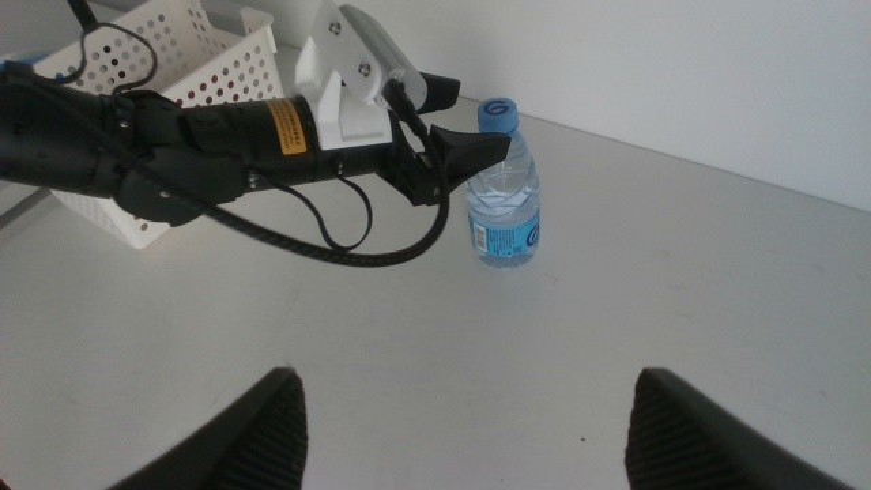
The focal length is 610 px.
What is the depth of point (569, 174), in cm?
67.0
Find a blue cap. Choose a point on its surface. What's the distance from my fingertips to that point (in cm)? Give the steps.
Where the fingertips would meet: pixel (469, 407), depth ≈ 11.9 cm
Blue cap: pixel (497, 109), depth ≈ 48.7 cm
Forward = object depth - fingertip depth = 48.7 - 11.9 = 36.8 cm
Right of the fingertips ≈ 4.3 cm
Down from the fingertips ≈ -13.8 cm
Total distance = √(forward² + right² + down²) = √(36.8² + 4.3² + (-13.8)²) = 39.5 cm
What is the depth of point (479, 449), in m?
0.474
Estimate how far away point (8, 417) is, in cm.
54.0
